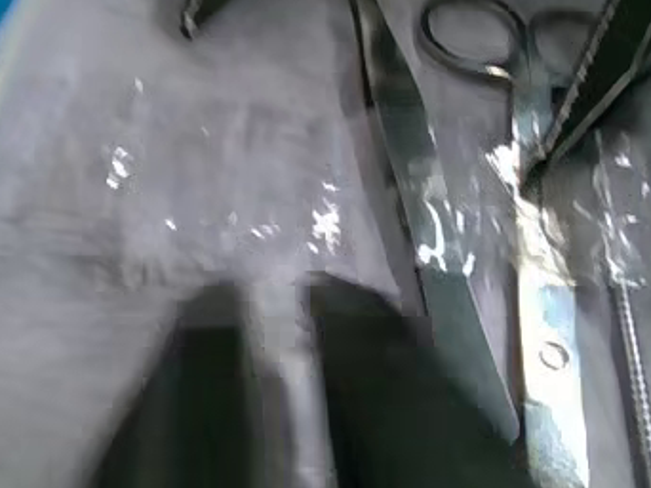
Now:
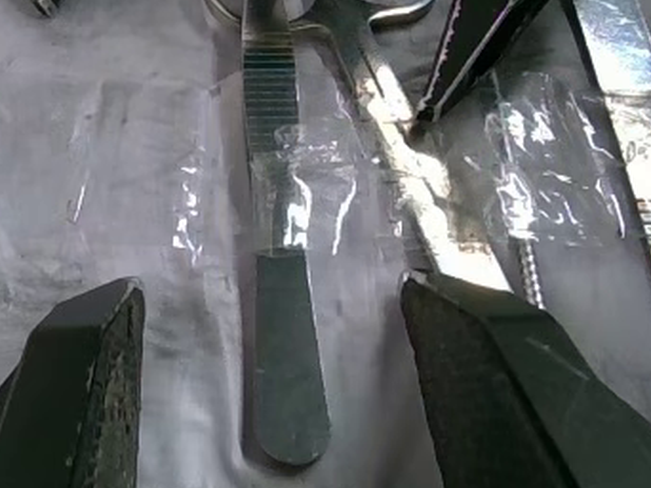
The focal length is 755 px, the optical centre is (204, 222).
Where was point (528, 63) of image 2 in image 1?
[625, 130]
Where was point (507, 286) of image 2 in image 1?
[607, 325]
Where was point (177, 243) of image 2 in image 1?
[316, 249]
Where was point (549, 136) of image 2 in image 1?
[646, 196]
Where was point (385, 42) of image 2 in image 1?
[497, 99]
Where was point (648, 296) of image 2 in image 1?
out of view
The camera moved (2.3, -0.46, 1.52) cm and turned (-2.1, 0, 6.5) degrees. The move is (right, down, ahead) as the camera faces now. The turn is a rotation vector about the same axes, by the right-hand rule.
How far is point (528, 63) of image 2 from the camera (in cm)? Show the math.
In image 1: (625, 130)
Lens distortion: small
Without the rotation = (625, 130) rotated by (2.1, 0, -6.5) degrees = (613, 54)
Disparity in x = 613 - 528 = 85 px
Pixels from centre = 613 - 204 = 409 px
Depth = (focal length * move right - pixels from centre * move ahead) / disparity = (755 * 2.3 - 409 * 1.52) / 85 = (1736.5 - 621.68) / 85 = 1114.82 / 85 = 13.1 cm
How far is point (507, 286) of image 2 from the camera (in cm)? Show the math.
In image 1: (607, 325)
Lens distortion: small
Without the rotation = (607, 325) rotated by (2.1, 0, -6.5) degrees = (613, 251)
Disparity in x = 613 - 507 = 106 px
Pixels from centre = 613 - 204 = 409 px
Depth = (focal length * move right - pixels from centre * move ahead) / disparity = (755 * 2.3 - 409 * 1.52) / 106 = (1736.5 - 621.68) / 106 = 1114.82 / 106 = 10.5 cm
